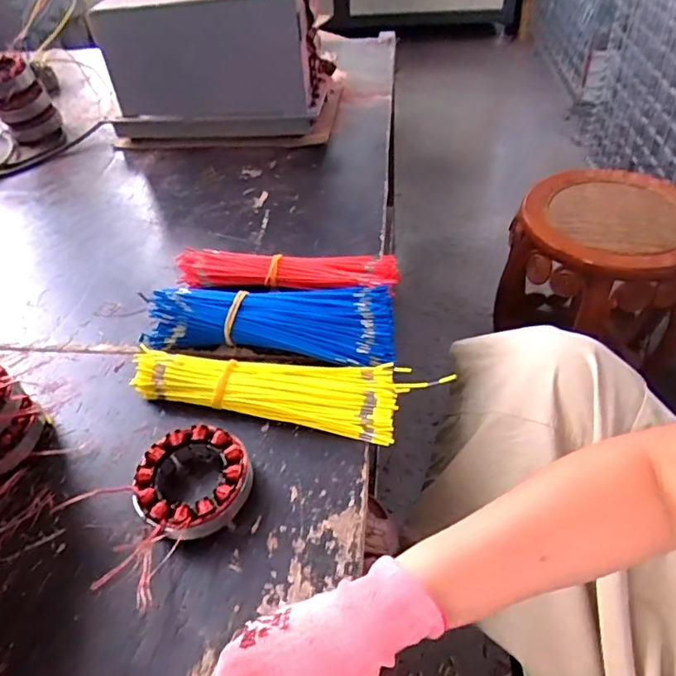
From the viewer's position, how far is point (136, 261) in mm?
675

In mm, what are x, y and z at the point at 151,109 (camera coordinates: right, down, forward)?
(-284, -347, 838)

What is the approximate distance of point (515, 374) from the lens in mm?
531

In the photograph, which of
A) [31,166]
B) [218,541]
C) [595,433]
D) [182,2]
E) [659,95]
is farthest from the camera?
[659,95]

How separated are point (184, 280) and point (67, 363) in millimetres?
147

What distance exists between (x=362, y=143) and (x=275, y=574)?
66.3 centimetres

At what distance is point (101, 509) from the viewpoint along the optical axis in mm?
442

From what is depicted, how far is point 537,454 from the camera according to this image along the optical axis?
1.629 ft

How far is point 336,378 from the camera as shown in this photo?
0.49 metres

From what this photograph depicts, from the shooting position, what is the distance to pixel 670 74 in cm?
108.9

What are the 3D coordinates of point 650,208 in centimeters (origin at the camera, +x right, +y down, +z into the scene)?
(55.4, -23.0, 97.7)

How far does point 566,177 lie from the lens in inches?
41.41

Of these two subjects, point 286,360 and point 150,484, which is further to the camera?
point 286,360

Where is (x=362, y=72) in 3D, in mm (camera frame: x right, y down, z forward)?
(47, -500, 1037)

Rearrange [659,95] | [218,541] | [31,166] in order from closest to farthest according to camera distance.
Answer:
1. [218,541]
2. [31,166]
3. [659,95]

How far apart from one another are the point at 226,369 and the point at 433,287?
101.2cm

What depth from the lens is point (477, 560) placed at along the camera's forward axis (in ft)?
1.01

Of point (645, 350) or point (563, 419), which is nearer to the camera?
point (563, 419)

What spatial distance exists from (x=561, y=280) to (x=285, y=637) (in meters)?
0.81

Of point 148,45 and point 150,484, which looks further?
point 148,45

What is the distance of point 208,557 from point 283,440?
11.0 cm

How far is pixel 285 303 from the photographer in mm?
540

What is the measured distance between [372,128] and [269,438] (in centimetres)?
59.0
